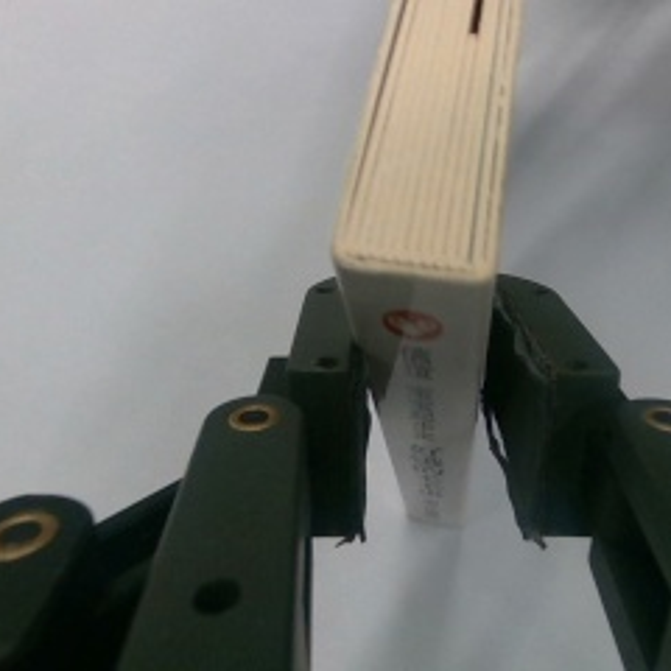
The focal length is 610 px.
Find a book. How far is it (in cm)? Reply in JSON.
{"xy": [431, 169], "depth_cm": 7.0}
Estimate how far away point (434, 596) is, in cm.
16.2
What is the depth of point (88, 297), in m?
0.214
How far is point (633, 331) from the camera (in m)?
0.197
